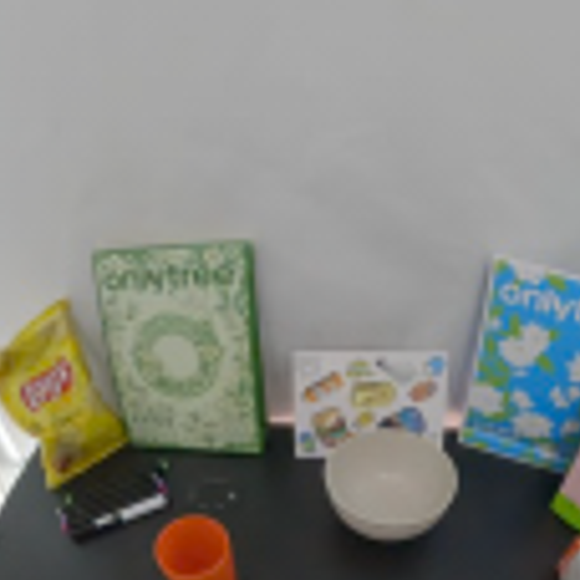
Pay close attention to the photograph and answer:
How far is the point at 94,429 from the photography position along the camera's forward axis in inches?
22.18

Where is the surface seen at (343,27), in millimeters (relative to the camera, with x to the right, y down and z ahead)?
(43, -285, 406)

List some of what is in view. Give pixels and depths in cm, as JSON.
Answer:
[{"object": "white bowl", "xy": [389, 485], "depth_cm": 50.7}, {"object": "orange cup", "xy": [195, 562], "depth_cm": 39.5}]

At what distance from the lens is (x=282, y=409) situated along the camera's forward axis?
0.635 metres

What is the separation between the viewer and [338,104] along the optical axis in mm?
445

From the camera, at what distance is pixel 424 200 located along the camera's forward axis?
18.94 inches

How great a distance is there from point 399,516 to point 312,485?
12.2 cm

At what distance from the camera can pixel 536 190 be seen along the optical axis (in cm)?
45.8

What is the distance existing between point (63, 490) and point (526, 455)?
0.670m

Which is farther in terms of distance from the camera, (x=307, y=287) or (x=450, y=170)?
(x=307, y=287)

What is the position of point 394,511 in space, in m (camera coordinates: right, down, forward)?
(0.123, 0.261, 0.472)

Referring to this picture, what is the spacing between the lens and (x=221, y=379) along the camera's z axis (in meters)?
0.557

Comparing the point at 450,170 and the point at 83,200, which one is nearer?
the point at 450,170

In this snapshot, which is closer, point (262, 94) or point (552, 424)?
point (262, 94)

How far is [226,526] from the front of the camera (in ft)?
1.561

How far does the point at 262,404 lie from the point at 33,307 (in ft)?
1.224

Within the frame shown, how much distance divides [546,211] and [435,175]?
0.145 metres

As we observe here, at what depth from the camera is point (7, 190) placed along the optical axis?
50.6 centimetres
